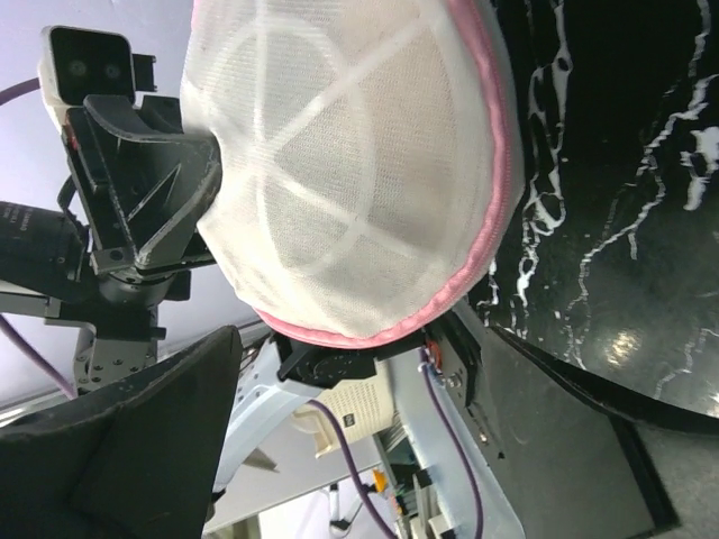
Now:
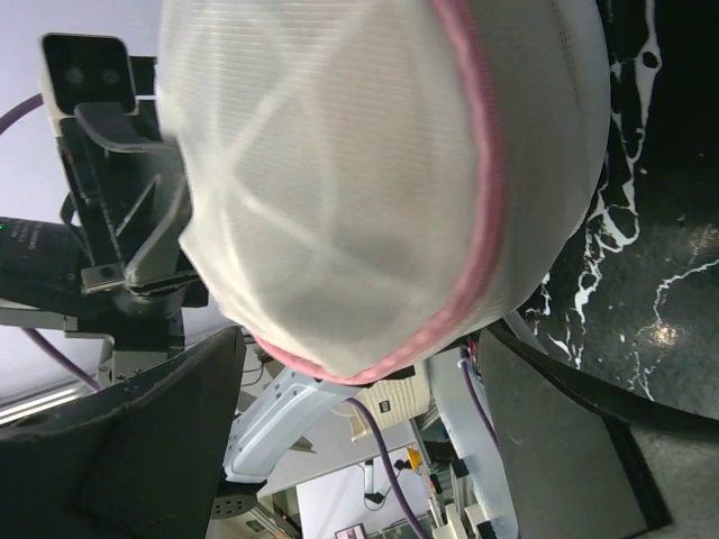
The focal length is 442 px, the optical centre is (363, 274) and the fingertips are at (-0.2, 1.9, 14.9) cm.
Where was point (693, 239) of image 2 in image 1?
[603, 216]
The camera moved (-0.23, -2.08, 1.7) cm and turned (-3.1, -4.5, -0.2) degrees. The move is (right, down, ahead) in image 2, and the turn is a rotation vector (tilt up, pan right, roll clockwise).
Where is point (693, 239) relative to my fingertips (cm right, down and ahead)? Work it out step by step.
In image 1: (603, 216)
Lens distortion: small
With the camera's turn undone = (603, 216) rotated by (3.1, 4.5, 0.2) degrees = (653, 189)
Parallax in y = 189 - 239 = -50 px
Pixels from centre = 189 - 274 = -85 px
Depth = (focal length * move down - pixels from centre * move ahead) / parallax = (442 * (-2.08) - (-85) * 1.7) / (-50) = (-919.36 - (-144.5)) / (-50) = -774.86 / (-50) = 15.5 cm
Right of the camera ~ 11.8 cm
Down from the camera ~ -1.2 cm
Offset = (right, down, depth) - fingertips = (11.8, -1.2, 15.5) - (-0.2, 1.9, 14.9) = (12.0, -3.1, 0.6) cm
Would the fingertips close on that exact spot? no
